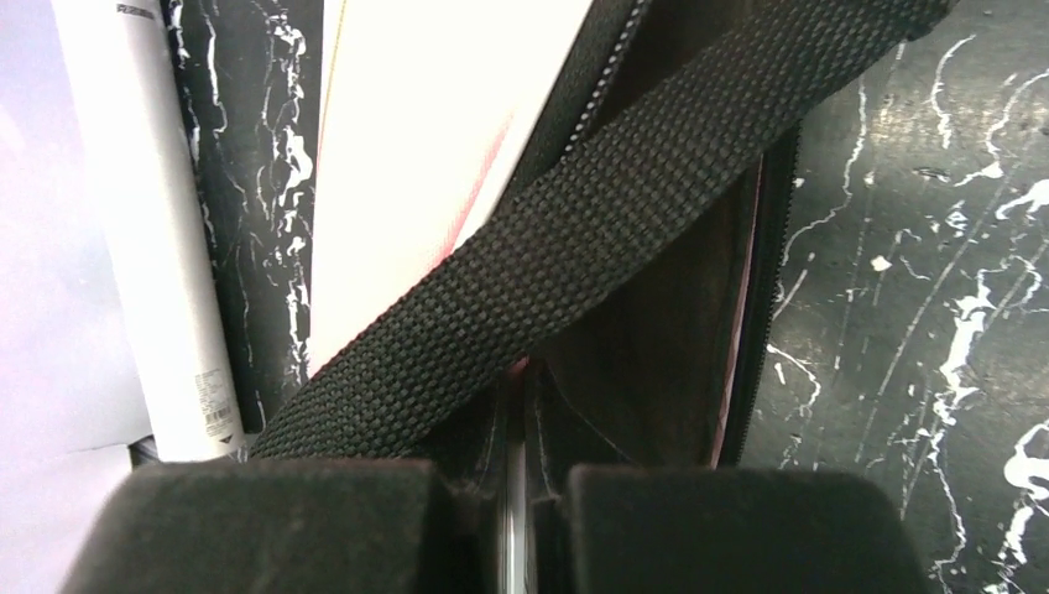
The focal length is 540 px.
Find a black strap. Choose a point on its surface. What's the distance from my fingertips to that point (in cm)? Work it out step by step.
Where the fingertips would meet: pixel (519, 374), depth ≈ 14.9 cm
Black strap: pixel (577, 232), depth ≈ 9.0 cm
Ahead = object depth - fingertip depth = 9.0 - 14.9 = -5.9 cm
Right of the fingertips ≈ 1.0 cm
Down from the fingertips ≈ -3.2 cm
Distance = √(ahead² + right² + down²) = √((-5.9)² + 1.0² + (-3.2)²) = 6.8 cm
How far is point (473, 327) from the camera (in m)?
0.089
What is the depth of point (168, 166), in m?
0.416
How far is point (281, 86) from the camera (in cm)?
37.5
